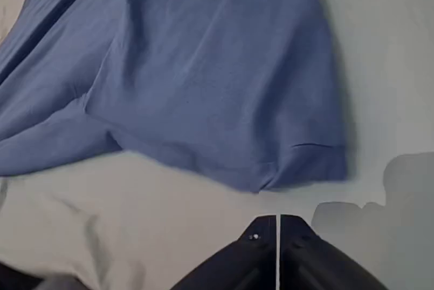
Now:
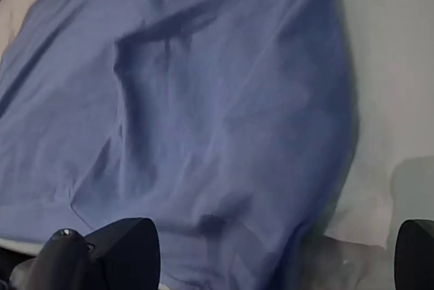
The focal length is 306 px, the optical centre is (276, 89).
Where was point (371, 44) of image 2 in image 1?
[371, 88]
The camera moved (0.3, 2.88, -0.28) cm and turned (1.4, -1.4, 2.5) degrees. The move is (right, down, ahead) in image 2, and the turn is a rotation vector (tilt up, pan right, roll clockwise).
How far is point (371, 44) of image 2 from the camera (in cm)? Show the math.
In image 1: (371, 88)
Lens distortion: small
With the camera's turn undone = (371, 88) rotated by (-1.4, 1.4, -2.5) degrees = (379, 91)
Disparity in y = 91 - 44 = 47 px
Pixels from centre = 91 - 89 = 2 px
Depth = (focal length * move down - pixels from centre * move ahead) / disparity = (306 * 2.88 - 2 * (-0.28)) / 47 = (881.28 - (-0.56)) / 47 = 881.84 / 47 = 18.8 cm
